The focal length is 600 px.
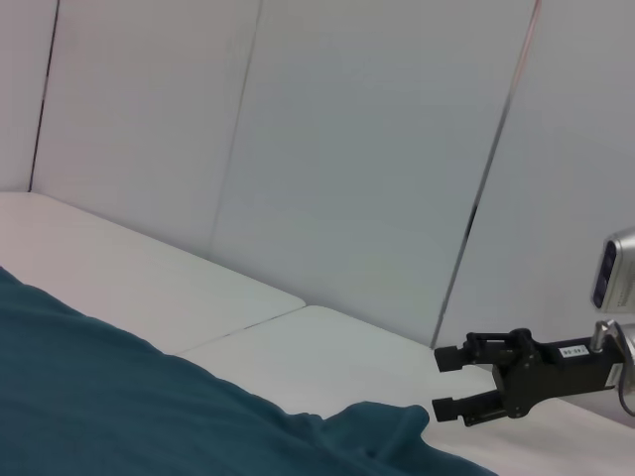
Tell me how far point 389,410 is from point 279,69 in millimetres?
550

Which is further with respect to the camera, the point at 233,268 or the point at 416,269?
the point at 233,268

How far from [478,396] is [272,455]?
0.221 metres

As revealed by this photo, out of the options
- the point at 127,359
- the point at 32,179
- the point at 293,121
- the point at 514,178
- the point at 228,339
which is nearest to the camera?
the point at 127,359

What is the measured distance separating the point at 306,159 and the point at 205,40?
0.826 ft

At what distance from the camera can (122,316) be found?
66.2 centimetres

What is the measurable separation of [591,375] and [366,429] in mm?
204

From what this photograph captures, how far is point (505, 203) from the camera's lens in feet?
2.583

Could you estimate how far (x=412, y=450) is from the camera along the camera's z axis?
50.9cm

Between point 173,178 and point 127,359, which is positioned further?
point 173,178

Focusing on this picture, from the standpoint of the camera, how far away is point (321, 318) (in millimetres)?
829

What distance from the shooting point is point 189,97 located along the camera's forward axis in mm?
971

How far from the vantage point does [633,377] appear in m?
0.524

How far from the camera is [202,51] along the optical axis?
0.952 meters

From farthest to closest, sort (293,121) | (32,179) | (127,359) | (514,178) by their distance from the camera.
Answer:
(32,179) > (293,121) > (514,178) > (127,359)

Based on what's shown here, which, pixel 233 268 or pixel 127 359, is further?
pixel 233 268

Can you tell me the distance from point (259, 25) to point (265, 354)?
511mm

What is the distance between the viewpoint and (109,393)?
1.627 ft

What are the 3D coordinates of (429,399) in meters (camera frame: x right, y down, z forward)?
(0.126, 0.169, 0.651)

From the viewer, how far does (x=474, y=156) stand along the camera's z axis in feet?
2.614

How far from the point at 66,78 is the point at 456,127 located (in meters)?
0.681

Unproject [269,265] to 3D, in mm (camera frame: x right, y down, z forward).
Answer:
(-65, 36, 941)

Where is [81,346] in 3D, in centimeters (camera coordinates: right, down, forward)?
(-21.2, 9.7, 56.4)
